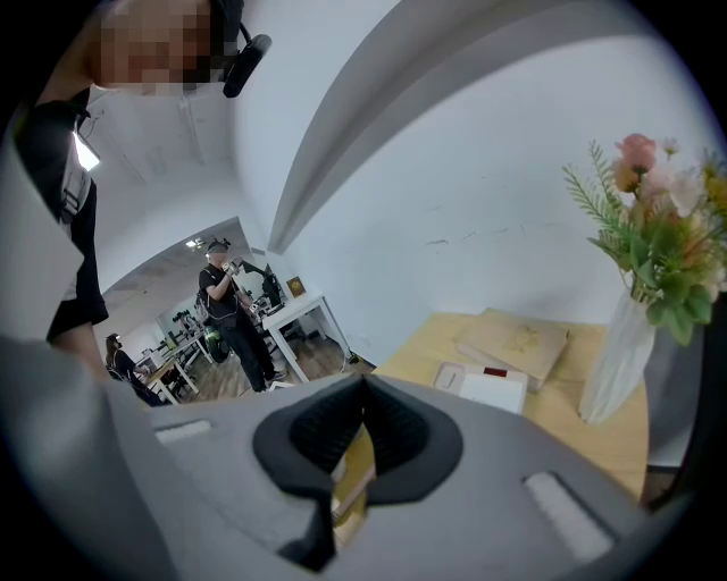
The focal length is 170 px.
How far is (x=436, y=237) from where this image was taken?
1.616 feet

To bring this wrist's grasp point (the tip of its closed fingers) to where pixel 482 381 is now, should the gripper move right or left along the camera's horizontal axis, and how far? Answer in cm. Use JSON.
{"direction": "right", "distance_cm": 20.8}

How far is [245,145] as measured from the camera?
107.0 centimetres

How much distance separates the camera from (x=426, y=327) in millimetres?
568

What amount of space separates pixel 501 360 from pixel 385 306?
648 mm

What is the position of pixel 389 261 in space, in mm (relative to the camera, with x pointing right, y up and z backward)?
(107, 112, -713)

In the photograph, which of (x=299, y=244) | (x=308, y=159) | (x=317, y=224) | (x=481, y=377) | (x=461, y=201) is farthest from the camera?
(x=299, y=244)

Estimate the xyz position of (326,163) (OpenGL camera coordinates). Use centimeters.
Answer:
(-17.5, 58.5, -69.5)

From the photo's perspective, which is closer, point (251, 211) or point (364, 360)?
point (364, 360)

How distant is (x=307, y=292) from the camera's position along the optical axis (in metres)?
2.120

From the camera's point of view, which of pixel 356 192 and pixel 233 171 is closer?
pixel 356 192

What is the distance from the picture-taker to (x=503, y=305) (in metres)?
0.408

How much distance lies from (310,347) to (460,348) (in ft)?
8.049

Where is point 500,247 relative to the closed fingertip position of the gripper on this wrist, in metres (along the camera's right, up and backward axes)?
(0.350, 0.154, -0.251)

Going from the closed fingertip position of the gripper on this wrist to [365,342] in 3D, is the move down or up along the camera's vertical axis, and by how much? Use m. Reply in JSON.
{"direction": "down", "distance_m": 0.394}

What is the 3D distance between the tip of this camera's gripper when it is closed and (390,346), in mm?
1035

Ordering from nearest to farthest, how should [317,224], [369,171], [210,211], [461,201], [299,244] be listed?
1. [461,201]
2. [369,171]
3. [317,224]
4. [299,244]
5. [210,211]

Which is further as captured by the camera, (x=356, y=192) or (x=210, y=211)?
(x=210, y=211)

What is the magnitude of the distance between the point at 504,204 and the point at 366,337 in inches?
47.32

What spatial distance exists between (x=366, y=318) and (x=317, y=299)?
68.2 cm

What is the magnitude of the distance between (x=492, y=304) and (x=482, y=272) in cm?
10.4

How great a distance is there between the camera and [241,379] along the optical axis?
2.363 metres

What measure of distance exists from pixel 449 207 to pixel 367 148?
0.356 meters

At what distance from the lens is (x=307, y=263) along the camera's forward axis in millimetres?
1600

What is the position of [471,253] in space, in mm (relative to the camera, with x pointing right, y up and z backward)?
(302, 96, -427)

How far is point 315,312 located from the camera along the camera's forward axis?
2.180m

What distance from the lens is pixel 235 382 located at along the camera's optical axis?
7.565 feet
